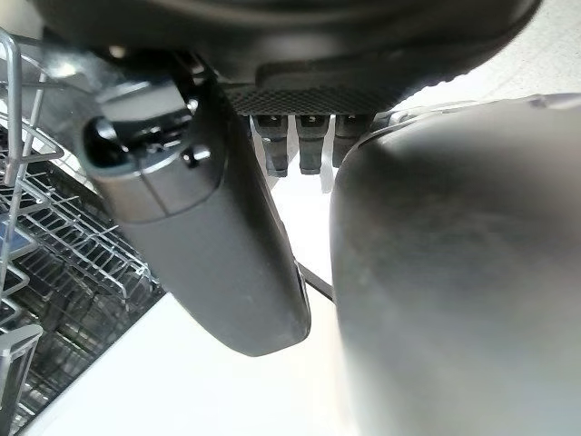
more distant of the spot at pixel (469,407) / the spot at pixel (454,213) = The spot at pixel (454,213).
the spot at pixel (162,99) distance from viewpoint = 43 millimetres.
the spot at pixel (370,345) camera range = 96 millimetres.
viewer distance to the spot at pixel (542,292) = 74 millimetres.
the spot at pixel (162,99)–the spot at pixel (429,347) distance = 92 millimetres.
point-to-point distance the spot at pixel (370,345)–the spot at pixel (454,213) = 59 millimetres.
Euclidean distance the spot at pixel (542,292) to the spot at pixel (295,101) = 83 millimetres.
